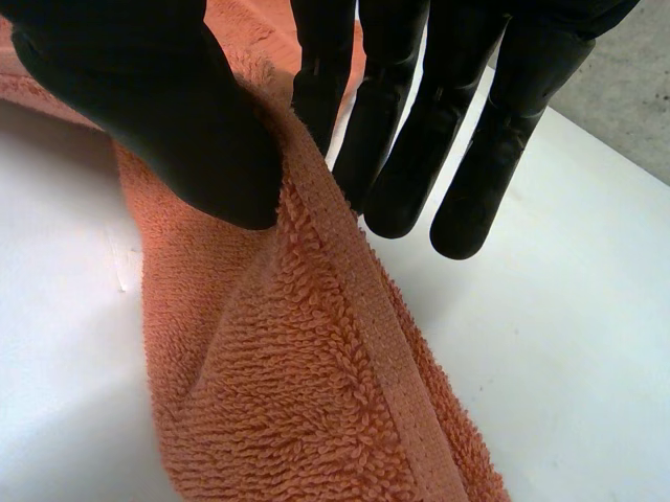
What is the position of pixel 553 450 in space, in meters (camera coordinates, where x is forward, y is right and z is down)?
(0.165, 0.090, 0.082)

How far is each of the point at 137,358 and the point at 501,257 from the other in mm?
199

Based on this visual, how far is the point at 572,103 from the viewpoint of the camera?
0.568 m

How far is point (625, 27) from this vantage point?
507mm

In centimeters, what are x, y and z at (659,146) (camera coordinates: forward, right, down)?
(52.0, 41.8, -12.8)

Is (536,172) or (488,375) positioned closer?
(488,375)

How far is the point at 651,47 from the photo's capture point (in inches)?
19.56

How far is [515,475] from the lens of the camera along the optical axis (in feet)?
0.505

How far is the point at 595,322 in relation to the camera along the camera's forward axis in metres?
0.235

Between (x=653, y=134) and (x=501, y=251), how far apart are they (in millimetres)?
437

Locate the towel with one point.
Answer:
(294, 397)

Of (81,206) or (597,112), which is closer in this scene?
(81,206)

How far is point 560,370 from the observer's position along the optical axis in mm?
198

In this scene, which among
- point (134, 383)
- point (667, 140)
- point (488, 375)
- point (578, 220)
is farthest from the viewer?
point (667, 140)

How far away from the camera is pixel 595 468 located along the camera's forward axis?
0.549 feet

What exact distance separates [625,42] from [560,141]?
17.8 cm

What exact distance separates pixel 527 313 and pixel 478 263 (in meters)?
0.036

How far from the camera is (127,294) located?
0.505ft
